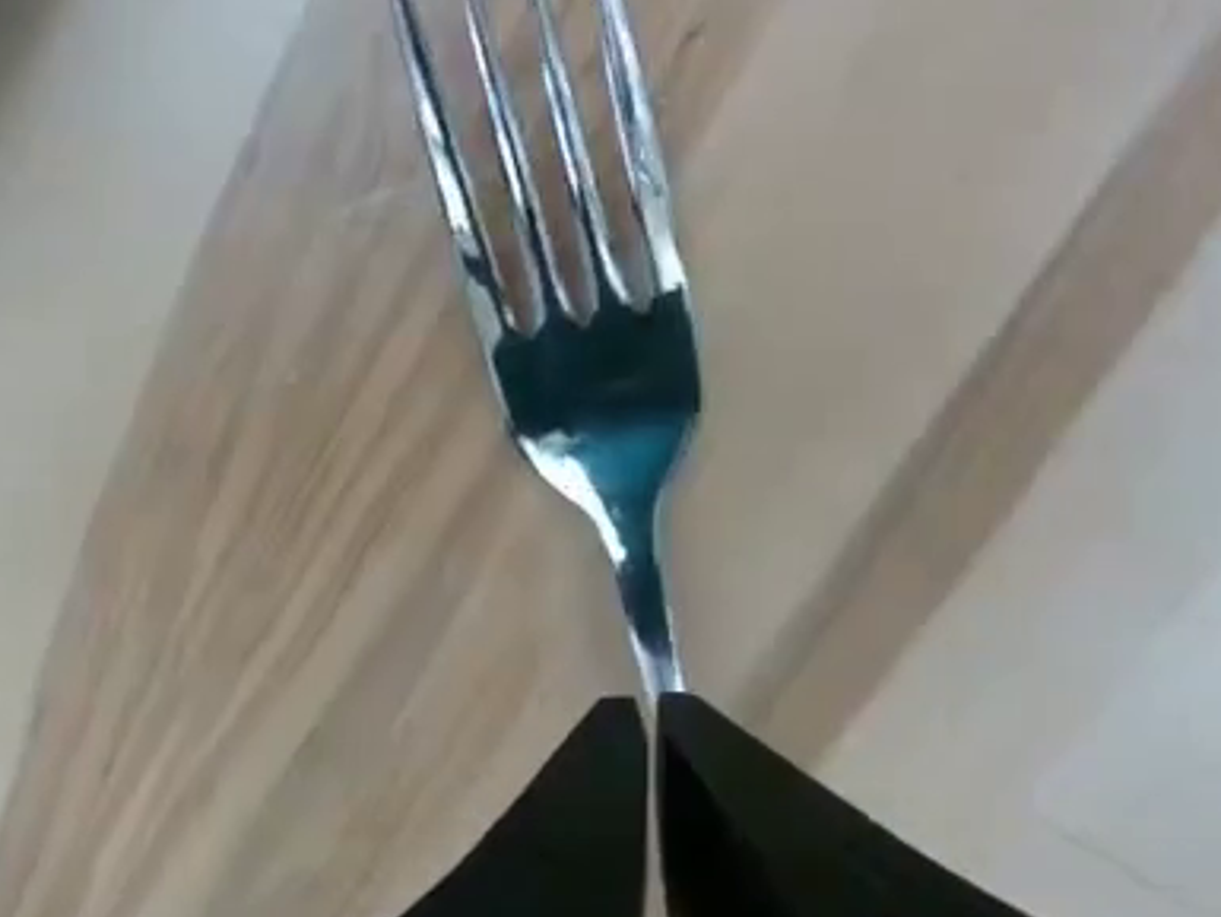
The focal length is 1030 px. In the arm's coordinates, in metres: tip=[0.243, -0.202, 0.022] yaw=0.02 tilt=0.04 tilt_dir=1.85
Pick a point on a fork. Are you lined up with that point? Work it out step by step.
Fork: pixel (572, 299)
Spot straight below the gripper: (630, 659)
Offset right in the image ≈ -0.007 m
Offset up in the image ≈ 0.044 m
Image right, in the arm's axes = (cos(yaw), sin(yaw)) = (cos(0.02), sin(0.02)) = (1.000, 0.020)
Image up, in the arm's axes = (-sin(yaw), cos(yaw)) = (-0.020, 1.000)
Move = offset right · image right + offset up · image up = -0.007 · (1.000, 0.020) + 0.044 · (-0.020, 1.000) = (-0.008, 0.044) m
New position = tip + move = (0.243, -0.202) + (-0.008, 0.044) = (0.235, -0.158) m
Distance to move = √((-0.008)² + 0.044²) = 0.045 m
Lined up (within 0.02 m)? 0.045 ≥ 0.02, so no
